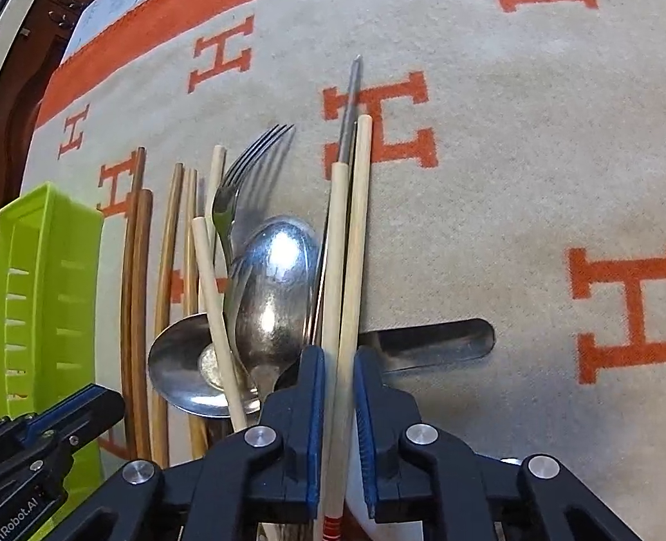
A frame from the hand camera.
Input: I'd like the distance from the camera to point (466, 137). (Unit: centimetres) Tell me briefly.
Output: Looks like 13.4 cm.
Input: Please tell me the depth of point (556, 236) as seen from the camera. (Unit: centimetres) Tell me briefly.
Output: Close to 11.7 cm.
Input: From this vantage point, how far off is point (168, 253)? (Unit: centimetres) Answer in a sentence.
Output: The camera is 18.7 cm from point (168, 253).
